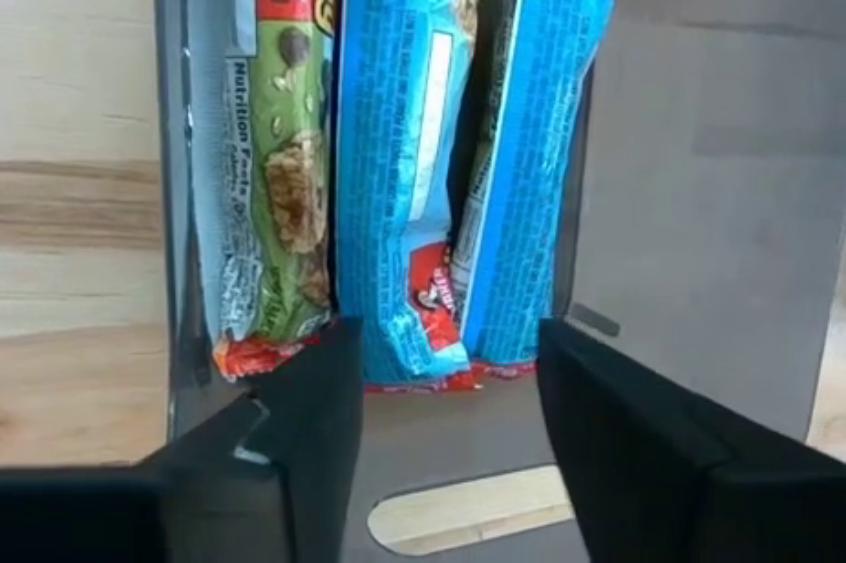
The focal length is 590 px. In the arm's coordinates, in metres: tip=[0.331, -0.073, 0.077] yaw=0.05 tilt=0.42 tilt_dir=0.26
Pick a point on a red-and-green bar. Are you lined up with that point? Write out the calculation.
Red-and-green bar: at (265, 143)
Going straight down, the gripper lands at: (370, 276)
Gap right in the image ≈ -0.022 m
Gap up in the image ≈ 0.033 m
Image right, in the arm's axes = (cos(yaw), sin(yaw)) = (cos(0.05), sin(0.05)) = (0.999, 0.050)
Image up, in the arm's axes = (-sin(yaw), cos(yaw)) = (-0.050, 0.999)
Move = gap right × image right + gap up × image up = -0.022 × (0.999, 0.050) + 0.033 × (-0.050, 0.999) = (-0.024, 0.032) m
Target = tip + move = (0.331, -0.073) + (-0.024, 0.032) = (0.307, -0.041) m
Length of the move = √((-0.024)² + 0.032²) = 0.040 m
Lined up (within 0.02 m)? 0.040 ≥ 0.02, so no
